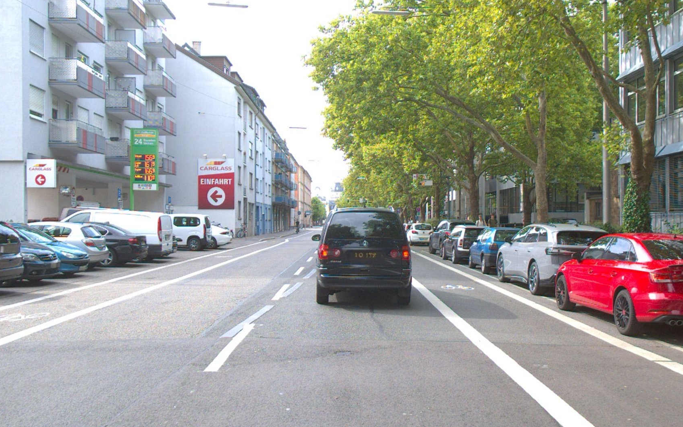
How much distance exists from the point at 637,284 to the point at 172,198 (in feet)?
163

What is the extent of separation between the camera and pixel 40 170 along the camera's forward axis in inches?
1160

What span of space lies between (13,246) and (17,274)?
60cm

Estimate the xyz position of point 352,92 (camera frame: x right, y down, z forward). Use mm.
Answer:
(588, -5861, 33370)

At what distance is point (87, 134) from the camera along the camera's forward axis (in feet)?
107

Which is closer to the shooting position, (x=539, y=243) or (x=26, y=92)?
(x=539, y=243)

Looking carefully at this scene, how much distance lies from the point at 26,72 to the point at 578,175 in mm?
41865

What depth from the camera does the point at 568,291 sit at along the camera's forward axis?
11.7 metres

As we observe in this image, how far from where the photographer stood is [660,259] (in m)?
8.88

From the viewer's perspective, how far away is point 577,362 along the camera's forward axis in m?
7.15

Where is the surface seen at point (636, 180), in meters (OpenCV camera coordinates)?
(9.83, -1.05, 21.48)

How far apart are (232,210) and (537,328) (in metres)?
47.1

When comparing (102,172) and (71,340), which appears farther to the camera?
(102,172)

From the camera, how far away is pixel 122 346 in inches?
314

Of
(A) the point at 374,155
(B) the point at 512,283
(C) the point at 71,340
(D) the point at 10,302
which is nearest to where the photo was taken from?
(C) the point at 71,340

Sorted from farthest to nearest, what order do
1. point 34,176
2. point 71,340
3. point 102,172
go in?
point 102,172
point 34,176
point 71,340

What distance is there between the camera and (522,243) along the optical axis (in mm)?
15650

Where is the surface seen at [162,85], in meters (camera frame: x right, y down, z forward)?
(-12.70, -8.65, 46.87)

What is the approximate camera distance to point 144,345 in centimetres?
805

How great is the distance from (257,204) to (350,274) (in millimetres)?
58777

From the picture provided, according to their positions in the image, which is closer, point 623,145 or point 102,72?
point 623,145

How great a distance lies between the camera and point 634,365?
707cm

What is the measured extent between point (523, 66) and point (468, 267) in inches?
287
